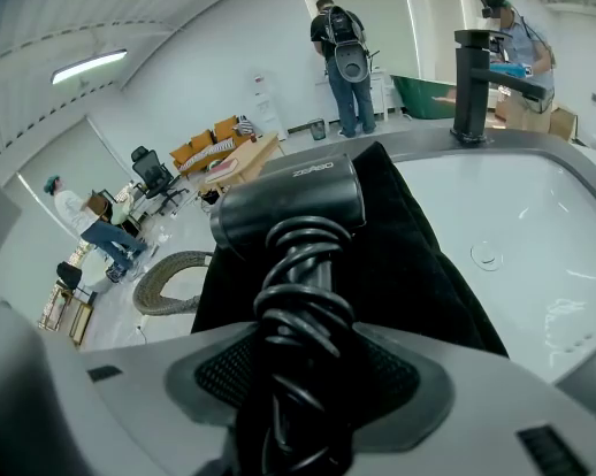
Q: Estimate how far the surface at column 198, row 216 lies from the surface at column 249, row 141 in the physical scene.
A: Roughly 3.8 ft.
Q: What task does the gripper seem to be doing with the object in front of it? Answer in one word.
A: Grasping
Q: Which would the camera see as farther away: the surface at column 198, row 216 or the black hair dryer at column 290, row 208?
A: The surface at column 198, row 216.
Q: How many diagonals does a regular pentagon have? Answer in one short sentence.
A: A regular pentagon has five diagonals.
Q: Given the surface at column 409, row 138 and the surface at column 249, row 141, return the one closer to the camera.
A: The surface at column 409, row 138.
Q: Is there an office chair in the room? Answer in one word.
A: Yes
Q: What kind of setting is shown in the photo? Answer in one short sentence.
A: It is a bright indoor room with white walls, furniture and a sink in the foreground.
